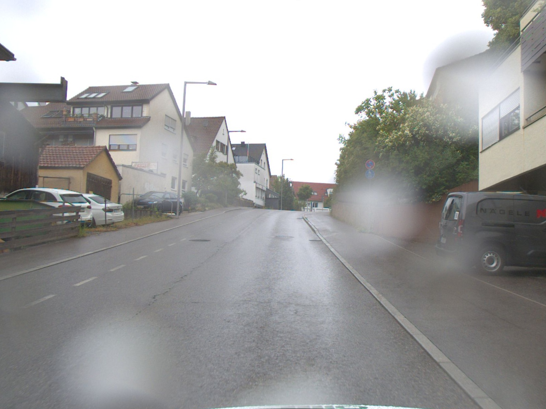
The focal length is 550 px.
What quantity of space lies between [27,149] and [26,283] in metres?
18.4

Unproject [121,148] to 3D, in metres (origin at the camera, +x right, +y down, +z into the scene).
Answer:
(-13.30, -4.73, 49.00)

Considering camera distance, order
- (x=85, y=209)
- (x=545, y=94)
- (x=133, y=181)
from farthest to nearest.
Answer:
1. (x=133, y=181)
2. (x=85, y=209)
3. (x=545, y=94)

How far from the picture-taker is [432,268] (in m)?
12.7

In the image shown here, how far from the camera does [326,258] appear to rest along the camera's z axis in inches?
581

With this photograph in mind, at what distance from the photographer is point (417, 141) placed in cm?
2579

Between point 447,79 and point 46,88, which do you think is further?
point 447,79

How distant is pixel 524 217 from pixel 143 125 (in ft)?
134

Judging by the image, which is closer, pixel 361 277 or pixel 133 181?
pixel 361 277

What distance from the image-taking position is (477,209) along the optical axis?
40.2 ft

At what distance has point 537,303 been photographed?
26.7 feet

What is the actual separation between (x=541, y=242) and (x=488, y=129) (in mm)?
9144

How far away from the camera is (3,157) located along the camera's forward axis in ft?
80.8

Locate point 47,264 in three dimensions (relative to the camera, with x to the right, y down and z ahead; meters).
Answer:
(-4.80, 1.24, 11.98)

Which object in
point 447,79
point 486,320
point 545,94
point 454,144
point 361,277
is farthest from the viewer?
point 447,79

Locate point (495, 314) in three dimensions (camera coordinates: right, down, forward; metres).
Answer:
(2.93, 1.38, 7.17)

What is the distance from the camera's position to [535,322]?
6709 millimetres

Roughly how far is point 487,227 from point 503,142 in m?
7.51

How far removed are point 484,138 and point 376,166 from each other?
6.76m

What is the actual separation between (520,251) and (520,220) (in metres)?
0.67

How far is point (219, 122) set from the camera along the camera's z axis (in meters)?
72.9

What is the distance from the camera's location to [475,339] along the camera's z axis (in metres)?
5.87

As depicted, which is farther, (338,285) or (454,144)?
(454,144)
